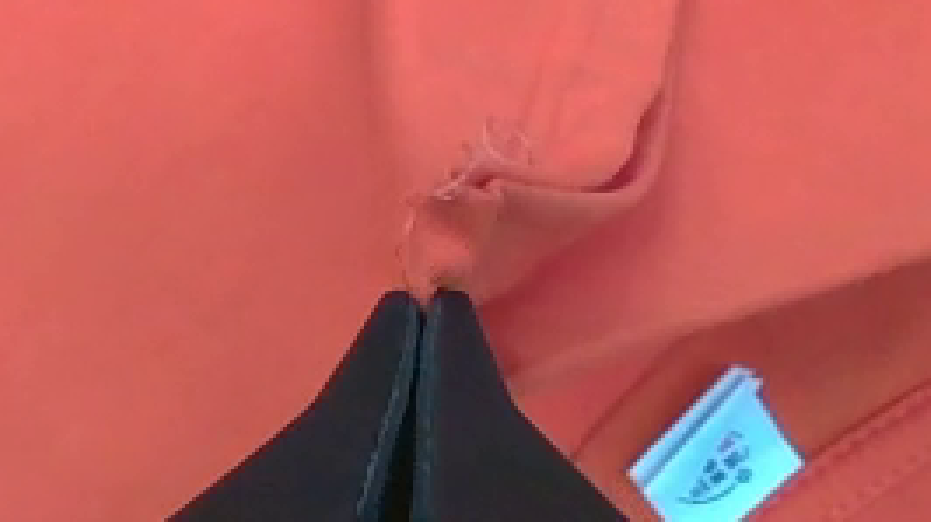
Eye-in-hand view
> Starting at the middle of the photo, does the path to the white tag at (722, 460) head away from or towards the left border? Answer in JSON.
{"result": "away from"}
> Would the white tag at (722, 460) get closer to the centre if the camera's view shifted left? Answer in JSON.
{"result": "no"}
